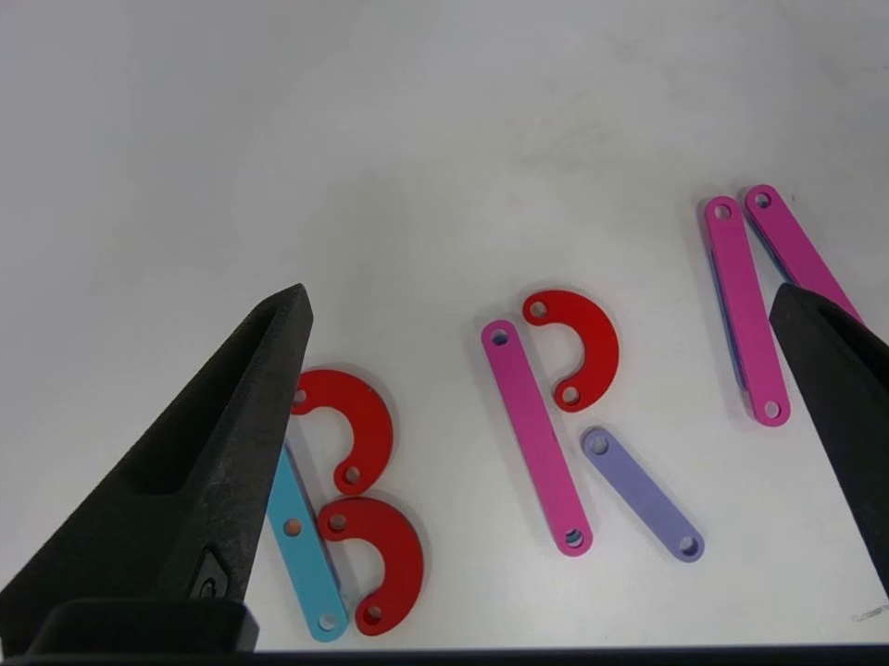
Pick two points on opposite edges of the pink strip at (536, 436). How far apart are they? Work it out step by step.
Real size ≈ 13.1 cm
Opposite edges: (494, 321), (579, 554)
Size in pixels = √((579 - 494)² + (554 - 321)²) = 248 px
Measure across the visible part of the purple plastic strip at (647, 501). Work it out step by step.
Real size ≈ 9.1 cm
Opposite edges: (586, 431), (698, 558)
Size in pixels = √((698 - 586)² + (558 - 431)²) = 169 px
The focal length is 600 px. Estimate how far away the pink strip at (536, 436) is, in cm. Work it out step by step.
Distance from the camera = focal length × real size / size in pixels = 600 × 13.1 / 248 = 31.7 cm
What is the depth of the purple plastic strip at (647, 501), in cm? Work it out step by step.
Distance from the camera = focal length × real size / size in pixels = 600 × 9.1 / 169 = 32.3 cm
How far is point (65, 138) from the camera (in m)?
0.34
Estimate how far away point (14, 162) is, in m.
0.34
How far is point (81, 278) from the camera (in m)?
0.33
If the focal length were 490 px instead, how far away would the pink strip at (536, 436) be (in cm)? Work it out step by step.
Distance from the camera = focal length × real size / size in pixels = 490 × 13.1 / 248 = 25.9 cm
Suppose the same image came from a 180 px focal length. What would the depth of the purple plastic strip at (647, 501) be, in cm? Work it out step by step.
Distance from the camera = focal length × real size / size in pixels = 180 × 9.1 / 169 = 9.7 cm
